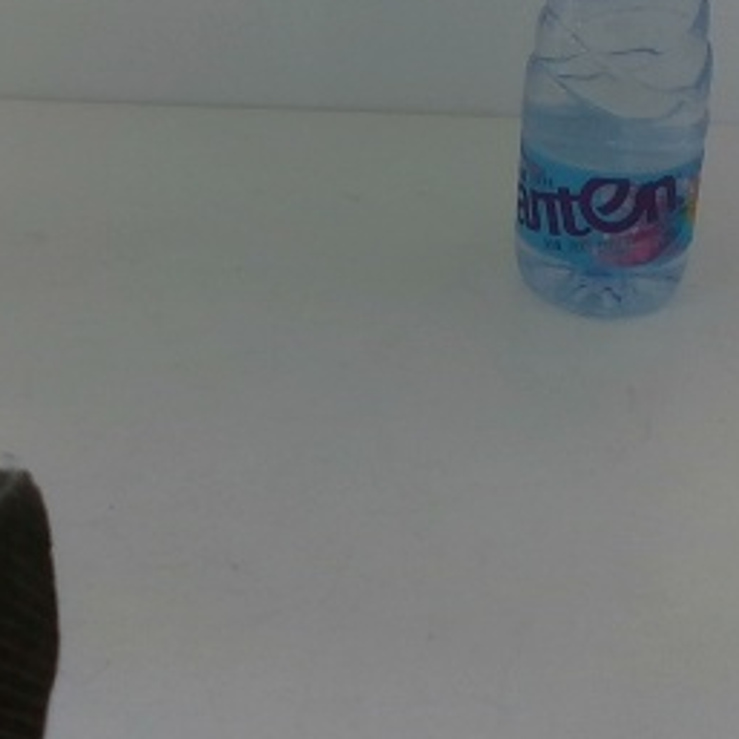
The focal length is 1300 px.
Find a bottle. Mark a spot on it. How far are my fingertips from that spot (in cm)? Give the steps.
Where the fingertips would meet: pixel (455, 565), depth ≈ 11.9 cm
Bottle: pixel (622, 61), depth ≈ 42.9 cm
Forward = object depth - fingertip depth = 42.9 - 11.9 = 31.0 cm
Right of the fingertips ≈ 7.2 cm
Down from the fingertips ≈ -8.3 cm
Total distance = √(forward² + right² + down²) = √(31.0² + 7.2² + (-8.3)²) = 32.9 cm
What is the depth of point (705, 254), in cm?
52.2
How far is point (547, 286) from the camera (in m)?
0.478
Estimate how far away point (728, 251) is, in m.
0.524
